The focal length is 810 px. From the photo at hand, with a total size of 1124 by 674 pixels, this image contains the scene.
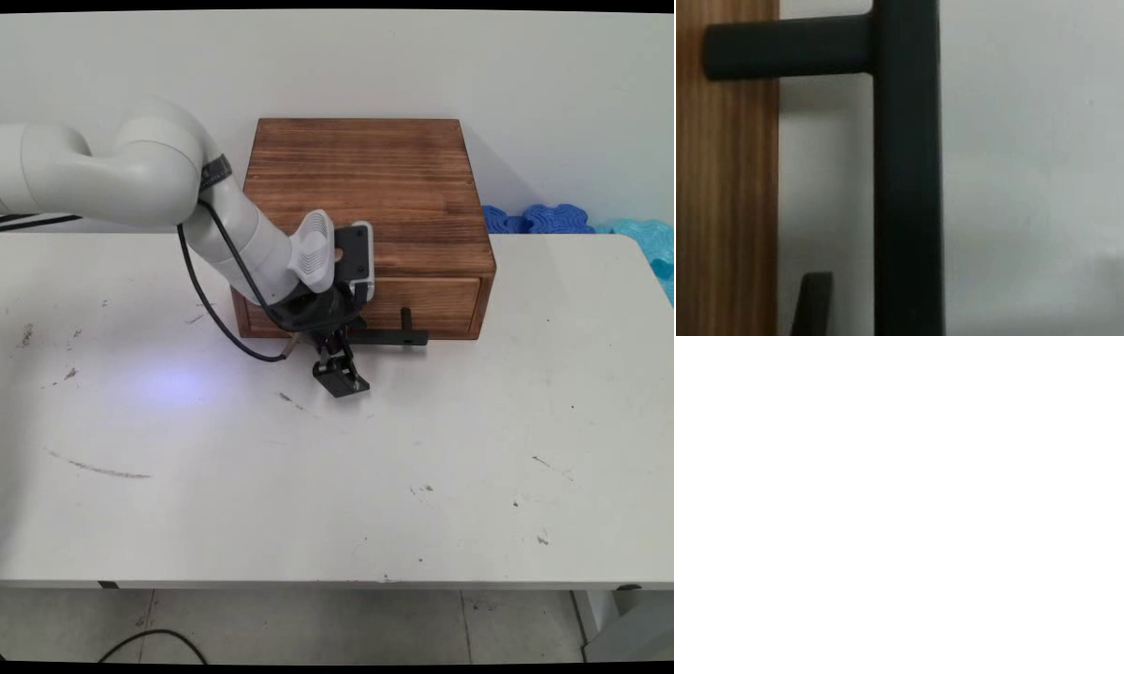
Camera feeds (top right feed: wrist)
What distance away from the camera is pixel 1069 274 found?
0.228 m

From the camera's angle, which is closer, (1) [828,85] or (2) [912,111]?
(2) [912,111]

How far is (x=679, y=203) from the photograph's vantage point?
6.66 inches

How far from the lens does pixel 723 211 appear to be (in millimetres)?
196

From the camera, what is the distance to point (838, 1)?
0.256m

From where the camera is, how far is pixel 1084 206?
23.1 cm

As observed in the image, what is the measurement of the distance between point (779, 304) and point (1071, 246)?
0.086m

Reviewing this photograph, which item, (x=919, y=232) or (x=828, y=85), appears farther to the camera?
(x=828, y=85)

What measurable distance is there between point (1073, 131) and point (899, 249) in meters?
0.090

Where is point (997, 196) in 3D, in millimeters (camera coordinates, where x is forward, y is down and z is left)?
(235, 8, -28)

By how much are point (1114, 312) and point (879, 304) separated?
0.086 metres

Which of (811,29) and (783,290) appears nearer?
(811,29)

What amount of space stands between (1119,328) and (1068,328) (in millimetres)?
13

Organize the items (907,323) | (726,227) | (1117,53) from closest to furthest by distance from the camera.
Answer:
(907,323), (726,227), (1117,53)

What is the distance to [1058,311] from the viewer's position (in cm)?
22.6

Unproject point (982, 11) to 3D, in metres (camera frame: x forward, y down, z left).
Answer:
(0.247, -0.047, -0.025)

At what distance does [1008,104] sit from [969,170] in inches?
0.89

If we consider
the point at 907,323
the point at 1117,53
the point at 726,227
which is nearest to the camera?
the point at 907,323

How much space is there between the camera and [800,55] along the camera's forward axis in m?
0.183

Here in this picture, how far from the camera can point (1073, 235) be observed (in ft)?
0.753

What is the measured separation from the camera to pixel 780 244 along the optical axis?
0.243 meters

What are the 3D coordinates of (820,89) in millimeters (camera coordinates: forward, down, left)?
(251, -24, 25)

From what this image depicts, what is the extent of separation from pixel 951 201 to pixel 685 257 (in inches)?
3.54
